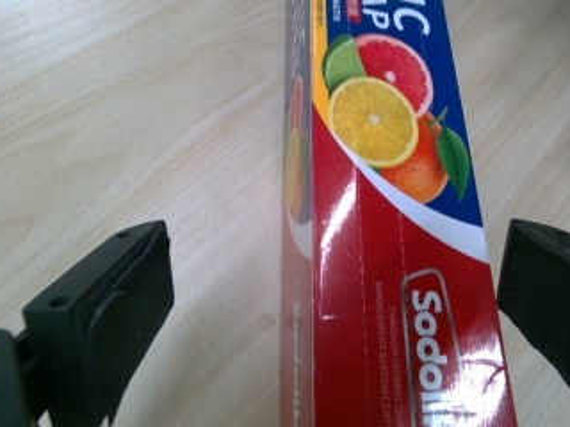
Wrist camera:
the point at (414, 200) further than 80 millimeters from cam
Yes
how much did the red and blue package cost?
I can't tell the price from the photo.
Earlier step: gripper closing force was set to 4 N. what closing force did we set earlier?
The closing force was set to 4 N.
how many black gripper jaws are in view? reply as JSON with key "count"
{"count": 2}
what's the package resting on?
a light wood-grain surface
